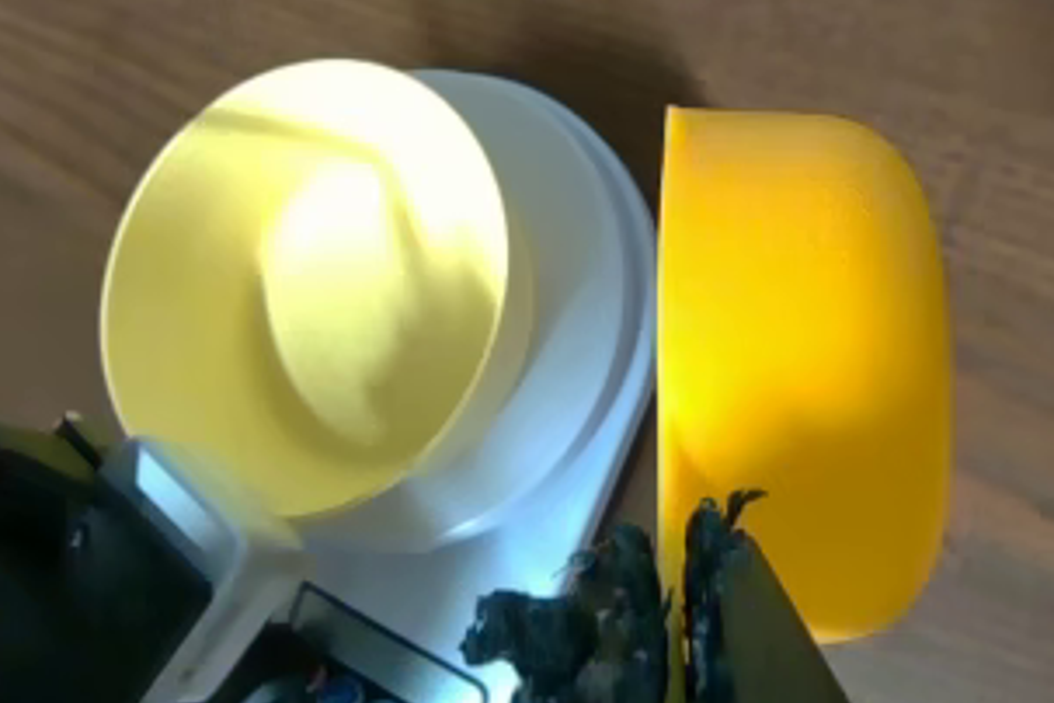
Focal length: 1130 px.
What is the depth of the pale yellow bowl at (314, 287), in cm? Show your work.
Real size: about 11.3 cm
Opposite edges: (213, 107), (398, 477)
Size in pixels = sqrt((398 - 213)^2 + (477 - 107)^2) = 414 px
Distance from the camera = focal length * real size / size in pixels = 1130 * 11.3 / 414 = 30.8 cm
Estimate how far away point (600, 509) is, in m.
0.317
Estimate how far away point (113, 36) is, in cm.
43.8
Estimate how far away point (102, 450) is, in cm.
23.4
